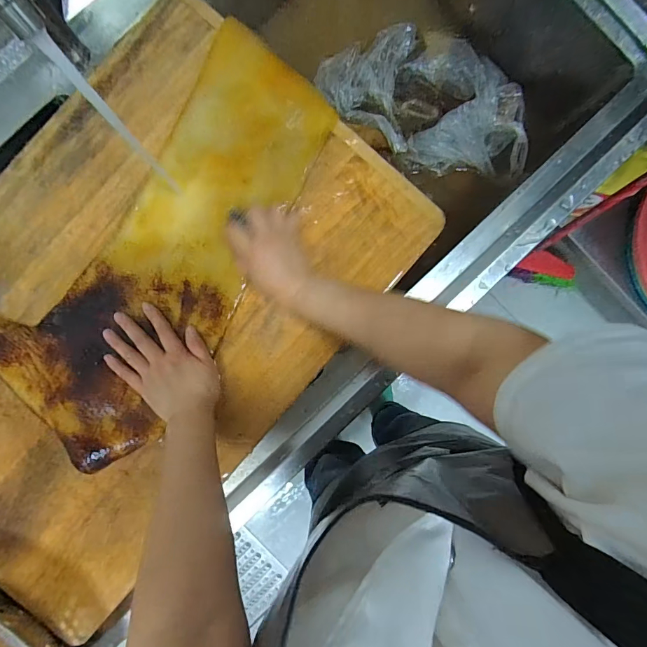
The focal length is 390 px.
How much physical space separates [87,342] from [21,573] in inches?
11.77

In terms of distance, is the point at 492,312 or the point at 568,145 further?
the point at 492,312

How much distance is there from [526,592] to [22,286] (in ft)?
1.871

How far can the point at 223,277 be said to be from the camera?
18.65 inches

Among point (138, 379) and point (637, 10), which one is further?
point (637, 10)

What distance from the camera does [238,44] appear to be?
18.49 inches

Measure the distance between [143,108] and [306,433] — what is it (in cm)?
45.0

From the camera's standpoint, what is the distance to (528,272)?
1211 mm

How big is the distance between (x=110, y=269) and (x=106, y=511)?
0.295m

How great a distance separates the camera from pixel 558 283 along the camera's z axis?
122.9cm

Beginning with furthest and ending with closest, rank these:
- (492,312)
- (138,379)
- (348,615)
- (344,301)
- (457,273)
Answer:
(492,312)
(457,273)
(138,379)
(344,301)
(348,615)

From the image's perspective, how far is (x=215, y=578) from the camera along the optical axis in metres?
0.313

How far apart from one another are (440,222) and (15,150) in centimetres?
52.7

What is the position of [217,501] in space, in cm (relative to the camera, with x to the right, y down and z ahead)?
(-10.1, 17.0, 37.3)

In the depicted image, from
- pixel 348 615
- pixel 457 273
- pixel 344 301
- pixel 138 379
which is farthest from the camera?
pixel 457 273

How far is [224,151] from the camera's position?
47.3cm

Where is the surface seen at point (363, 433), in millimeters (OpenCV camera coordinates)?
(131, 358, 1277)

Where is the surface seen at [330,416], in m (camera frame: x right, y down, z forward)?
(0.010, 0.121, 0.509)

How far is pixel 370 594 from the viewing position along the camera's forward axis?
18.7 cm

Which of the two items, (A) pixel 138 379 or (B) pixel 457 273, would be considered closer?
(A) pixel 138 379

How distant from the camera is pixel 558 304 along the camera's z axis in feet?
4.236

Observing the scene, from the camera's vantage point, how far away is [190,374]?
1.435ft

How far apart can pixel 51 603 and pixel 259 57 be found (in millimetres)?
712
